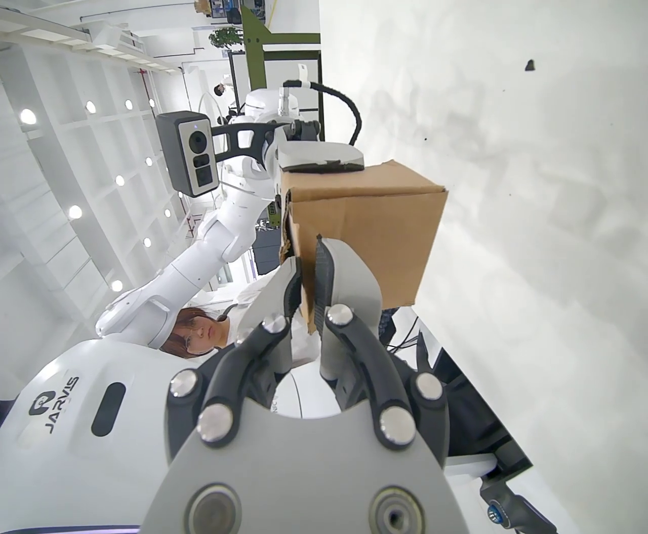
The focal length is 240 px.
1. Judging by depth only, is the point at x=348, y=413 nearer to the viewer than the point at x=303, y=134? Write 1 for yes and 0 for no.
1
2. How far is the point at x=554, y=242 from where the picture was taken?
0.161 m
3. Depth reading at the point at x=130, y=26?
3.527 m
4. What's the camera depth reading for the point at x=354, y=21?
0.357 m
5. the point at x=434, y=208 vs the point at x=126, y=189, which is further away
the point at x=126, y=189
6. How long would a straight line from the point at x=348, y=413 to the point at x=303, y=134 be?
0.190 m
7. Give the 3D distance separating the point at x=554, y=242 and the point at x=354, y=21.
0.427 m
